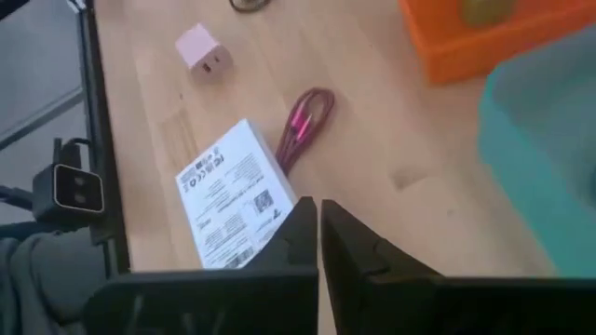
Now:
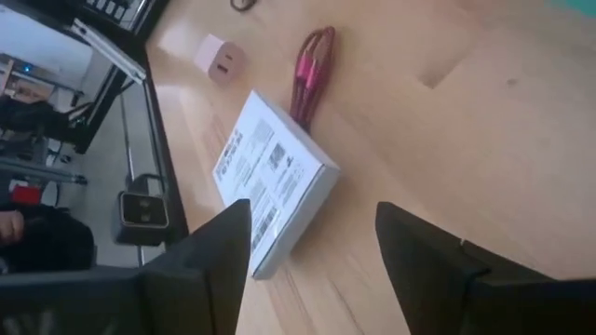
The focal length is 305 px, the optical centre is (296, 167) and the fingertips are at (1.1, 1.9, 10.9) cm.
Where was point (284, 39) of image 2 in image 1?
[279, 70]
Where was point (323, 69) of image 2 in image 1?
[315, 130]
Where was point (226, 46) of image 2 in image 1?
[218, 50]
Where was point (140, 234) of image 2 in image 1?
[68, 215]
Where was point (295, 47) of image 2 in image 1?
[291, 90]
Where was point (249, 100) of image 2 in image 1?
[238, 127]
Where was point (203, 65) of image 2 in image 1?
[187, 56]
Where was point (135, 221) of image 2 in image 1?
[68, 203]
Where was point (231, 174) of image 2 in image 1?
[202, 191]
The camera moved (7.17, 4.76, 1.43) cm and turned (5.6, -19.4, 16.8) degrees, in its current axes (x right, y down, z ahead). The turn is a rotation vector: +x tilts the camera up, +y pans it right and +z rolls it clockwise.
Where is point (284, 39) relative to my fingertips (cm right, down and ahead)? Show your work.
In image 1: (279, 70)
Lens distortion: small
Without the rotation = (279, 70) rotated by (-5.6, 19.4, -16.8) degrees = (359, 94)
Parallax in x = 359 - 284 = 75 px
Pixels from centre = 359 - 296 = 63 px
Depth = (focal length * move right - pixels from centre * move ahead) / parallax = (305 * 7.17 - 63 * 1.43) / 75 = (2186.85 - 90.09) / 75 = 2096.76 / 75 = 28.0 cm
Right of the camera = (x - centre x) * depth / focal length = (284 - 296) * 28.0 / 305 = -1.1 cm
Down from the camera = (y - centre y) * depth / focal length = (39 - 167) * 28.0 / 305 = -11.8 cm
From the fingertips = (right, down, depth) - fingertips = (-1.1, -11.8, 28.0) - (1.1, 1.9, 10.9) = (-2.2, -13.7, 17.1) cm
If I closed now, would that point be between the fingertips? no
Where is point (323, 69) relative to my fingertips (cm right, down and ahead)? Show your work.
In image 1: (315, 130)
Lens distortion: small
Without the rotation = (315, 130) rotated by (-5.6, 19.4, -16.8) degrees = (415, 138)
Parallax in x = 415 - 323 = 92 px
Pixels from centre = 415 - 296 = 119 px
Depth = (focal length * move right - pixels from centre * move ahead) / parallax = (305 * 7.17 - 119 * 1.43) / 92 = (2186.85 - 170.17) / 92 = 2016.68 / 92 = 21.9 cm
Right of the camera = (x - centre x) * depth / focal length = (323 - 296) * 21.9 / 305 = 1.9 cm
Down from the camera = (y - centre y) * depth / focal length = (69 - 167) * 21.9 / 305 = -7.0 cm
From the fingertips = (right, down, depth) - fingertips = (1.9, -7.0, 21.9) - (1.1, 1.9, 10.9) = (0.8, -8.9, 11.0) cm
If I closed now, would that point be between the fingertips? no
